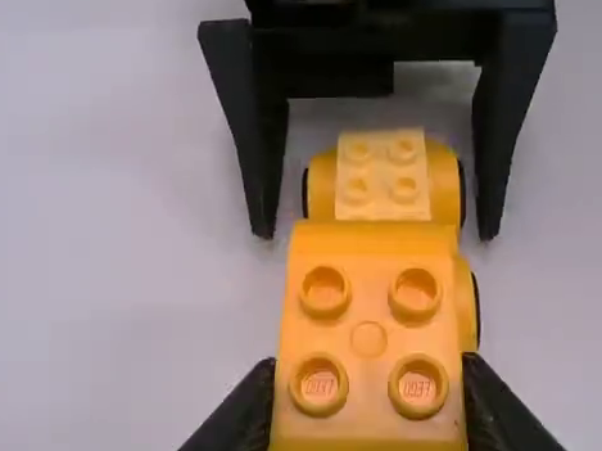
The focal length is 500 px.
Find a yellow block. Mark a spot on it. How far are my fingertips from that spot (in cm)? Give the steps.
Where the fingertips would meet: at (370, 383), depth ~ 9.5 cm
Yellow block: at (370, 415), depth ~ 8.1 cm
Ahead = object depth - fingertip depth = 8.1 - 9.5 = -1.4 cm
Right of the fingertips ~ 0.0 cm
Down from the fingertips ~ 0.0 cm
Straight-line distance = sqrt(ahead**2 + right**2 + down**2) = sqrt((-1.4)**2 + 0.0**2 + 0.0**2) = 1.4 cm
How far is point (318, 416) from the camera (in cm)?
8.1
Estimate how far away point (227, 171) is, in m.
0.230
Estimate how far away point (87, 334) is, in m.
0.188
